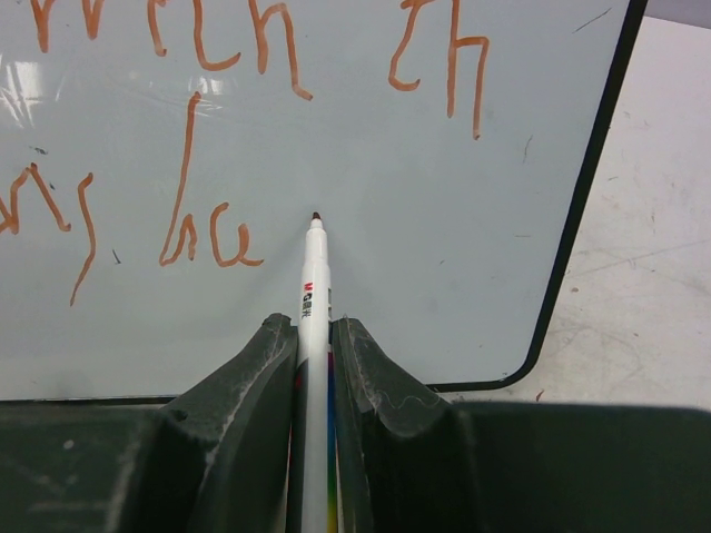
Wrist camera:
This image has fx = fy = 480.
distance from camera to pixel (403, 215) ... 0.19 metres
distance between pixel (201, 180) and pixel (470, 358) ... 0.15 metres
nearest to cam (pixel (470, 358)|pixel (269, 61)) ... pixel (269, 61)
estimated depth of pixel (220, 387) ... 0.08 metres
